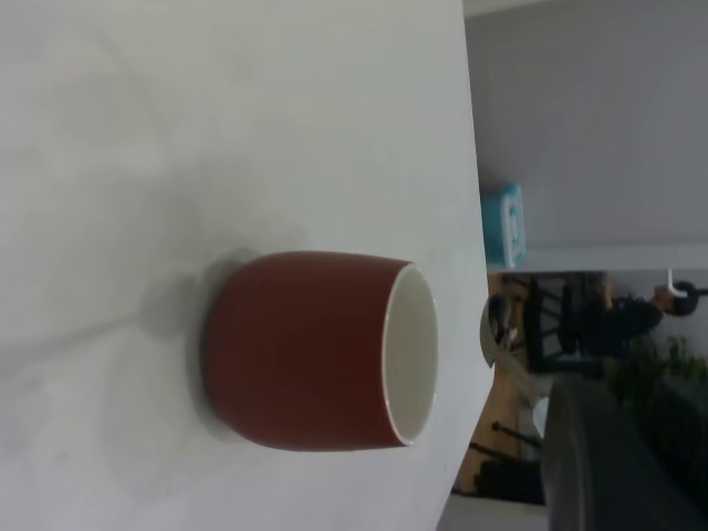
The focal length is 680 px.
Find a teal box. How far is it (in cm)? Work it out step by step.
Location: (503, 225)
Edge pixels: (500, 184), (506, 269)
Span in the image = √((506 − 500)² + (269 − 184)²) = 85 px
Actual span ≈ 18.8 cm
Depth = focal length × actual span ÷ span in the image = 680 × 18.8 ÷ 85 = 150.4 cm
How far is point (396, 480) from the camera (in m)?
0.528
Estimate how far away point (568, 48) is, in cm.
126.9
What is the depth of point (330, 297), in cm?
27.7
